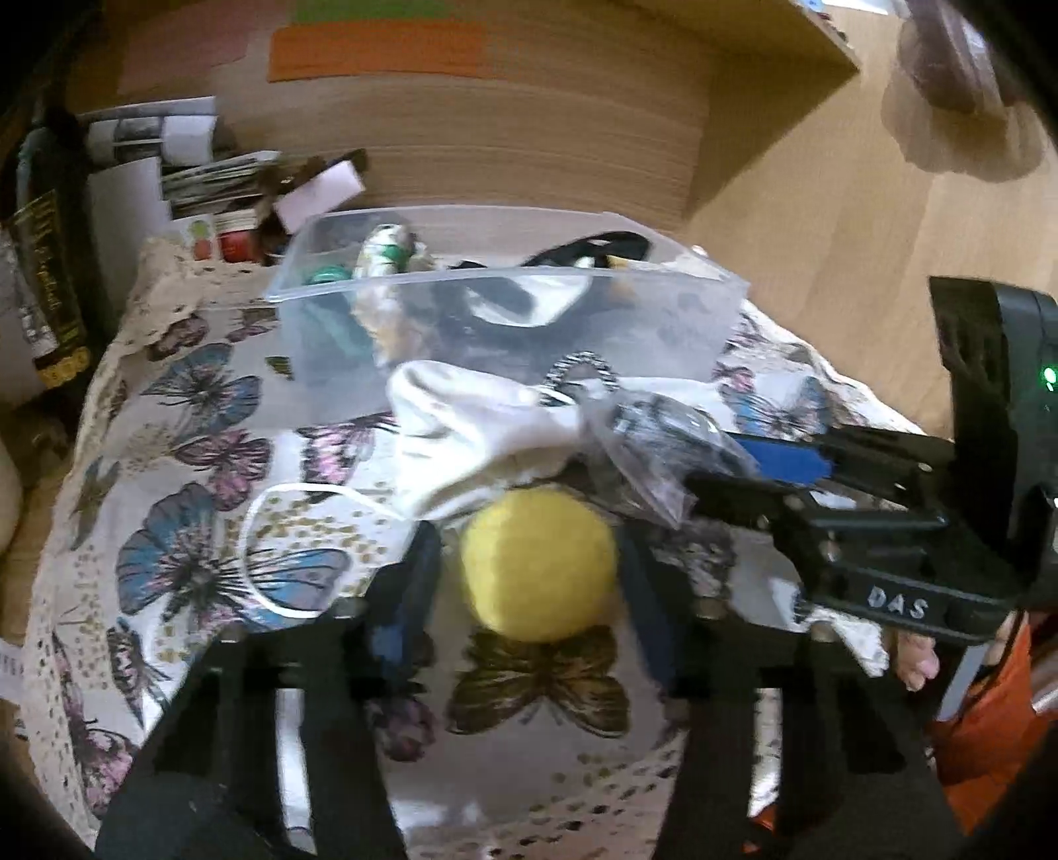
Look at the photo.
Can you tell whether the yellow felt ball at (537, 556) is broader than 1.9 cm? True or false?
True.
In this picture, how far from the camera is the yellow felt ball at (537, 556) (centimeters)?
Approximately 10.5 cm.
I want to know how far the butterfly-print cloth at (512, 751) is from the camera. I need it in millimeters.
Approximately 86 mm.
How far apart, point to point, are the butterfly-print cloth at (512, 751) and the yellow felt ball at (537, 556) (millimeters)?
Approximately 58 mm.
